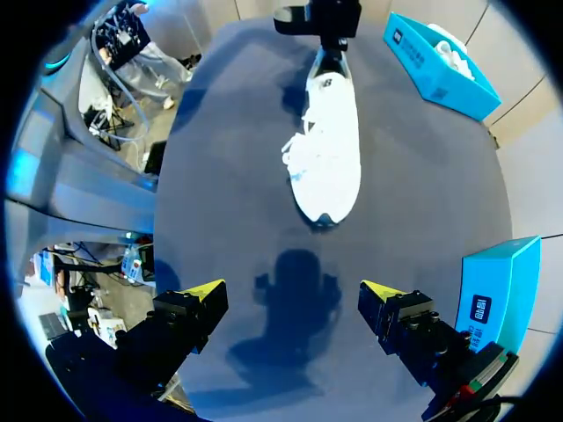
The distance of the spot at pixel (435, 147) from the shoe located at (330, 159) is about 11.6 in.
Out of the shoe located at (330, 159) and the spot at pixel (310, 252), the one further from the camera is the spot at pixel (310, 252).
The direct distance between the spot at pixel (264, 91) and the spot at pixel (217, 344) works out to 20.6 in.
